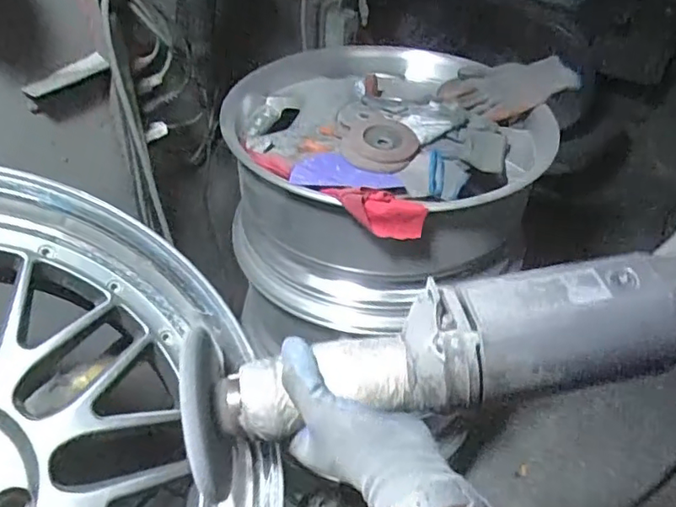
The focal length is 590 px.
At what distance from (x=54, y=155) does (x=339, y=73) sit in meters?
0.499

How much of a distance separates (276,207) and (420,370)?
425mm

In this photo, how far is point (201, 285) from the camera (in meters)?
0.534

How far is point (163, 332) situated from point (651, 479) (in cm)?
123.6

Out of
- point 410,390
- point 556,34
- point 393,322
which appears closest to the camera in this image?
point 410,390

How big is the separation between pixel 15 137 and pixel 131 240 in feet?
1.201

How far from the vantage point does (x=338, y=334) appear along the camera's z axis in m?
0.870

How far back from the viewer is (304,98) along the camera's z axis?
0.971 meters

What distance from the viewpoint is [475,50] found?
68.59 inches

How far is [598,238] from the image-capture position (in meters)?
2.026

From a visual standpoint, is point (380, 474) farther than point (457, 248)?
No

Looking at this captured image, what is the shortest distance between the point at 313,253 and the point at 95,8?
16.64 inches

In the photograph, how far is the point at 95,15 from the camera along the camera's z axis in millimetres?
757

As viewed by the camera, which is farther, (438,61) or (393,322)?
(438,61)

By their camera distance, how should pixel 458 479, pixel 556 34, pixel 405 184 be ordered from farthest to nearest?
pixel 556 34, pixel 405 184, pixel 458 479

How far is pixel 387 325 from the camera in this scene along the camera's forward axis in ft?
2.784

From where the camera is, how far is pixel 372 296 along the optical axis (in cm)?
83.1

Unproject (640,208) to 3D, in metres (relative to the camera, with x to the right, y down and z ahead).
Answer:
(1.006, -0.150, 1.954)

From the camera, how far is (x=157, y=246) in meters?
0.531

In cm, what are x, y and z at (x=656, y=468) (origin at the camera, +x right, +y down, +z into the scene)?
(72.0, 48.7, 132.7)

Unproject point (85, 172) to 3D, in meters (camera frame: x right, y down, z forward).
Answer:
(-0.367, -0.118, 0.853)

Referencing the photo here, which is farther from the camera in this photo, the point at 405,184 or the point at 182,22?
the point at 182,22

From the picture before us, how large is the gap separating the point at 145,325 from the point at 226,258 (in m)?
0.682
